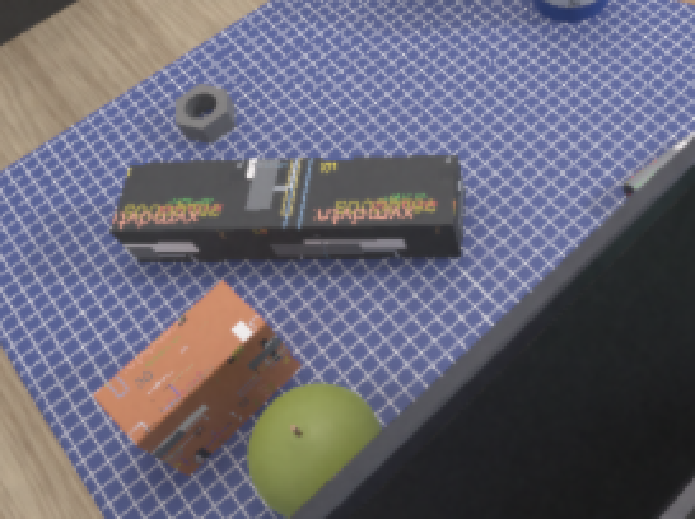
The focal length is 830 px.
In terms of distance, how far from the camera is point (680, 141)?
45.1 centimetres

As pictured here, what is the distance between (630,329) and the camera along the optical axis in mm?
273

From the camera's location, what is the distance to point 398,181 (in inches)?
17.91

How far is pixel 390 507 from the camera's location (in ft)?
0.797

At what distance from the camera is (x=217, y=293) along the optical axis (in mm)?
423

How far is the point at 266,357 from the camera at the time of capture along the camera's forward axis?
42.9 centimetres
